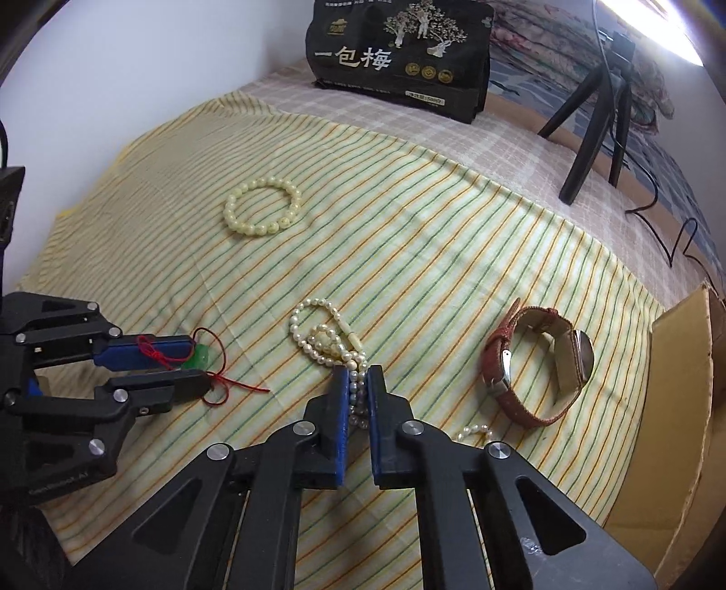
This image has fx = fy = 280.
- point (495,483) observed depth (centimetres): 5.2
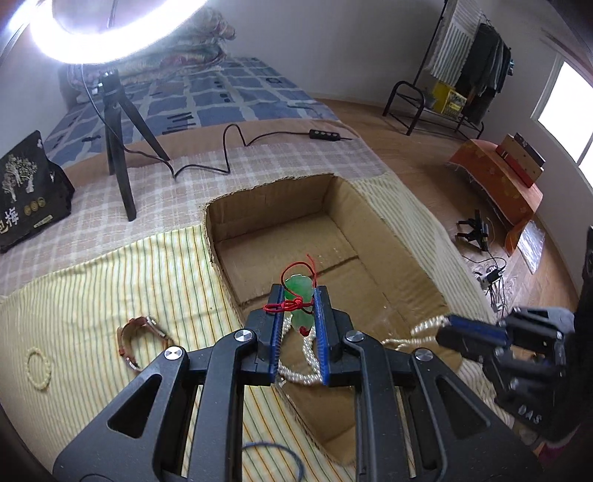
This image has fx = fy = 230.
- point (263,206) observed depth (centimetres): 25.0
